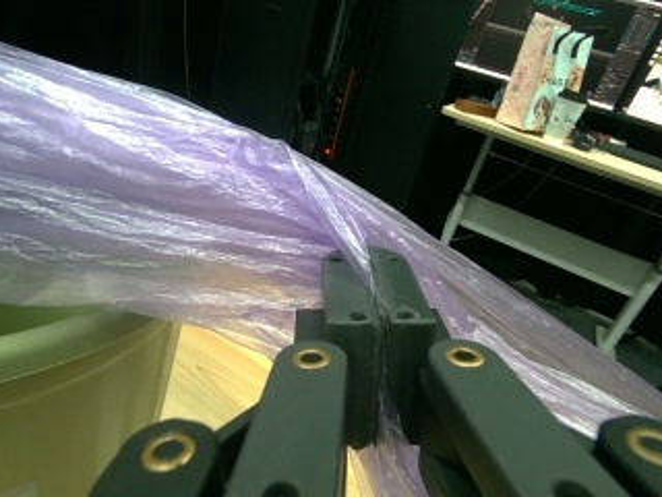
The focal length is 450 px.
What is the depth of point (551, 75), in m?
1.29
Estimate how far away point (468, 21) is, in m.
1.47
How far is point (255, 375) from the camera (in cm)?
39.5
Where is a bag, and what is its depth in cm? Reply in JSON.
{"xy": [555, 46], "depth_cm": 126.4}
